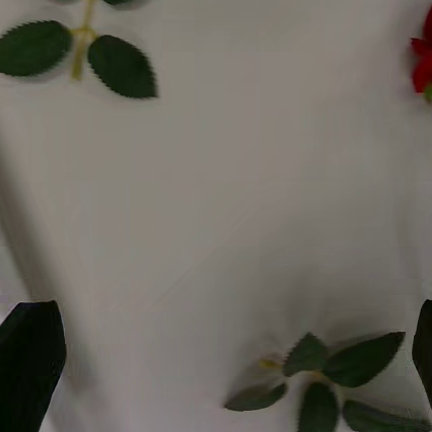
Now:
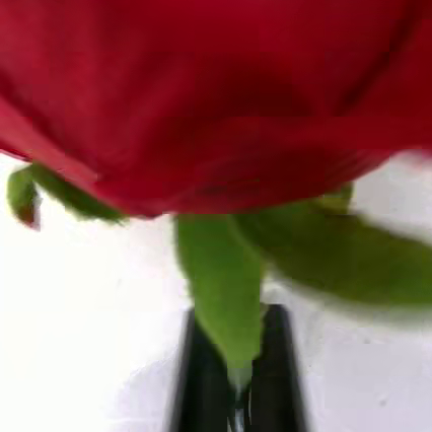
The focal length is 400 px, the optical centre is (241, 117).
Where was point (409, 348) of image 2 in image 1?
out of view
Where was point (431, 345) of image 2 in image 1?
out of view
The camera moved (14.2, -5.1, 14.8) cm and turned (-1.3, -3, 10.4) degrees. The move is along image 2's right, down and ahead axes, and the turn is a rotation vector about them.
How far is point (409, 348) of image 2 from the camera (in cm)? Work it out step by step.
Match in image 1: out of view, so can't triangulate
Depth ≈ 11.1 cm
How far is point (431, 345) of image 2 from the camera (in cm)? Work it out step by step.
Match in image 1: out of view, so can't triangulate
Depth ≈ 11.1 cm
